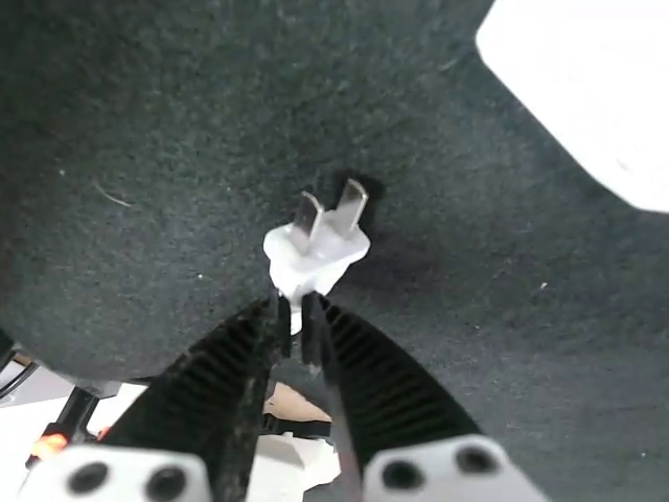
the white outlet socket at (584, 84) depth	8.5 cm
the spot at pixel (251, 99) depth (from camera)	9.6 cm
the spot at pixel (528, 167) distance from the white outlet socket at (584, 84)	1.9 cm
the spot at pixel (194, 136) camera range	10.4 cm
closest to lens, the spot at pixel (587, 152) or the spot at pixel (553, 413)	the spot at pixel (587, 152)
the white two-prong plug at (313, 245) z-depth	11.4 cm
